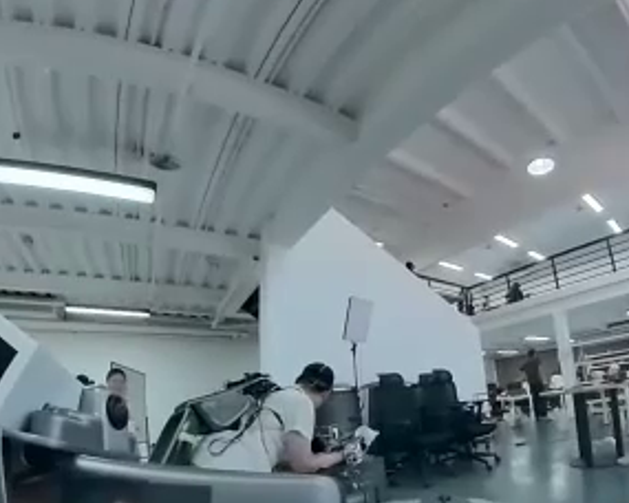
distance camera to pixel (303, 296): 3.45 metres
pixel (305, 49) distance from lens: 1.84 metres
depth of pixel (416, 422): 3.23 metres
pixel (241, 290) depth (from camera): 4.58 metres
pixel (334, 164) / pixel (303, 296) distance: 1.50 metres
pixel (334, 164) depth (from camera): 2.41 metres
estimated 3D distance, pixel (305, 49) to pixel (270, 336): 2.26 metres
